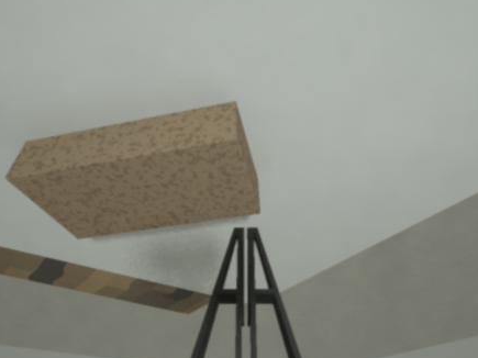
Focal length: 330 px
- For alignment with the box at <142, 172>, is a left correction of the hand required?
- yep
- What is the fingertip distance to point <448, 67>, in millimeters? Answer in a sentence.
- From the end effector fingertips to point <448, 67> it is 158 mm.
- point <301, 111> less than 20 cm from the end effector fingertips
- yep
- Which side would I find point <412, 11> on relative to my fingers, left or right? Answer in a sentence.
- Relative to the end effector, point <412, 11> falls on the right.
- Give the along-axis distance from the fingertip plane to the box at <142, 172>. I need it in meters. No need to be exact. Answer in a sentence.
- Along the tool axis, the box at <142, 172> sits beyond the tool tip by 0.06 m.
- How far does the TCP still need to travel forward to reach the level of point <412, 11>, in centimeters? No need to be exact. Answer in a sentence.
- The approach depth from the fingertips to point <412, 11> is about 10 cm.
